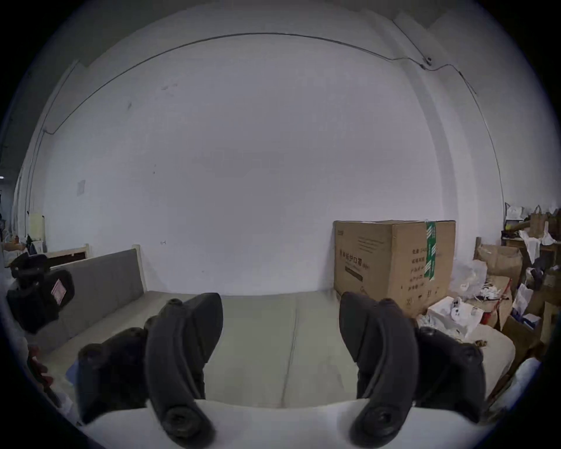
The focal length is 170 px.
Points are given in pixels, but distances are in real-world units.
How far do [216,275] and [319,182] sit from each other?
38.66 inches

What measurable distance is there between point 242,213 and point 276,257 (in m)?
0.38

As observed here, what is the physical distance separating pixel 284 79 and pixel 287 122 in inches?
19.68

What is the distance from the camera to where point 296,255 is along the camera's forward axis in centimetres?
113.6

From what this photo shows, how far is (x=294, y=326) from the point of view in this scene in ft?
2.33

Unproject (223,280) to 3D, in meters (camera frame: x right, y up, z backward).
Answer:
(-0.401, -0.392, -1.093)

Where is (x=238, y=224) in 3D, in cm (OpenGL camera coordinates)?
(-28.2, 0.3, -109.6)

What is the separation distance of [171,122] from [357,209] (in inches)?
65.78

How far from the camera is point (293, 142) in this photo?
111.1cm

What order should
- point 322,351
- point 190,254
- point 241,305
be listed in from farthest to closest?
point 190,254 → point 241,305 → point 322,351

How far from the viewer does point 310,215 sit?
3.730ft

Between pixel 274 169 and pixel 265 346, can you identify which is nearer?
pixel 265 346

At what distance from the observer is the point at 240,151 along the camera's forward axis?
1082 millimetres

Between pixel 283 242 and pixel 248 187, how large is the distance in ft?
1.45

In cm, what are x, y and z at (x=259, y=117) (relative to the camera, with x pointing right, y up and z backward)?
(-15.8, 81.8, -108.4)

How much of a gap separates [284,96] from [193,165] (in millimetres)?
909

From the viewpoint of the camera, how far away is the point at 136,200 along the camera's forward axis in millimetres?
1010

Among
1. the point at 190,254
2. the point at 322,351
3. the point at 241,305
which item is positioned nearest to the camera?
the point at 322,351

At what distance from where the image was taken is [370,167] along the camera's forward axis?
3.819 feet

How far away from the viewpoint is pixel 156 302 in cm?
84.5

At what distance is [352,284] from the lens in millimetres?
869

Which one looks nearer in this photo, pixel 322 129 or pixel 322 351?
pixel 322 351

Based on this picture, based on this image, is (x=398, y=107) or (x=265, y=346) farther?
(x=398, y=107)
